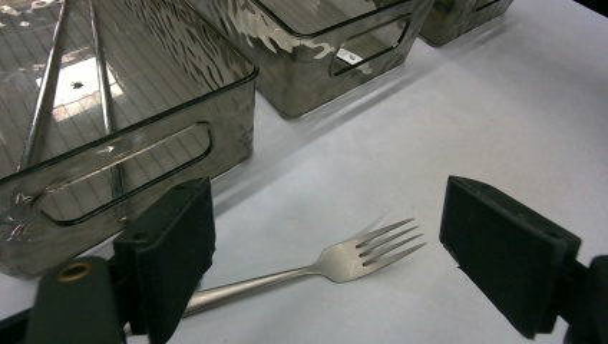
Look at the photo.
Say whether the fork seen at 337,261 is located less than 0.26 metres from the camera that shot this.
Yes
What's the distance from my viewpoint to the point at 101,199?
0.190 metres
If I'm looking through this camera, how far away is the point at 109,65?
0.254 metres
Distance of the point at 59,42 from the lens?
0.260 metres
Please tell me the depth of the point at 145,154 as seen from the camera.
0.212 metres
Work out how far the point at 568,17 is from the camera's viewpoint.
0.406 metres
